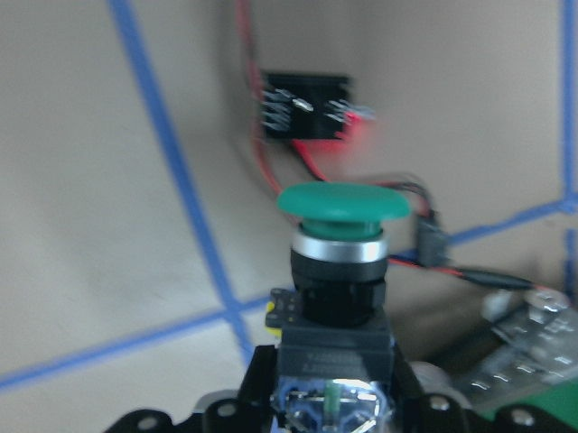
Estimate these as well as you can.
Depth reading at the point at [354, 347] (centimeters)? About 12.4 centimeters.
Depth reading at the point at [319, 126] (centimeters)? About 23.7 centimeters.
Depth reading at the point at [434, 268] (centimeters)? About 29.8 centimeters.
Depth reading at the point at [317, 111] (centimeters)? About 23.4 centimeters.
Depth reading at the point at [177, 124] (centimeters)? About 24.1 centimeters.
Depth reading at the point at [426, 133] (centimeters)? About 26.6 centimeters.
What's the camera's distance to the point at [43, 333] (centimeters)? About 26.9 centimeters.
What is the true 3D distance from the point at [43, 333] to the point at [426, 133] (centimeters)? About 27.7 centimeters.
